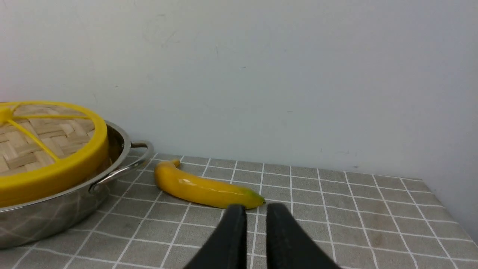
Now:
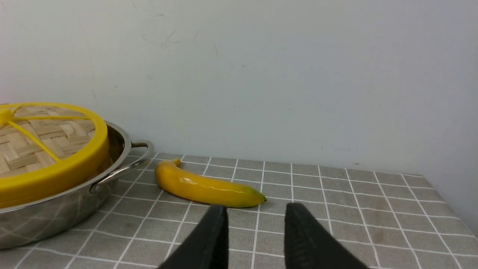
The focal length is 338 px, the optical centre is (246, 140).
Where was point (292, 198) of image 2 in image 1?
[292, 201]
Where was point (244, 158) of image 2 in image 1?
[243, 160]
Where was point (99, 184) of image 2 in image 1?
[98, 184]
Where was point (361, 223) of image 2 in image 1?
[360, 227]
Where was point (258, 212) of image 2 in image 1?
[257, 214]
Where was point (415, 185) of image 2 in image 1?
[413, 189]
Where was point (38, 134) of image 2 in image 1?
[38, 133]
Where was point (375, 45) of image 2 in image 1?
[376, 49]
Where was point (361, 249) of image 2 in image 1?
[360, 253]
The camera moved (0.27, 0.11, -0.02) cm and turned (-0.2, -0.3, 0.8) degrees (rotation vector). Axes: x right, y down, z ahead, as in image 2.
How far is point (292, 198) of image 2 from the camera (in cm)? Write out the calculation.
Same point in image 1: (292, 201)
Lens distortion: small
With the camera's turn undone = (292, 201) rotated by (0.2, 0.3, -0.8) degrees = (295, 199)
Parallax in x = 295 − 292 = 3 px, too small to triangulate
Estimated depth ≈ 50.5 cm
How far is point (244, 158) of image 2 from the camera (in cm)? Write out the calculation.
Same point in image 1: (243, 160)
Lens distortion: small
With the camera's turn undone = (243, 160) rotated by (0.2, 0.3, -0.8) degrees = (245, 159)
Parallax in x = 245 − 244 = 1 px, too small to triangulate
Estimated depth ≈ 61.7 cm
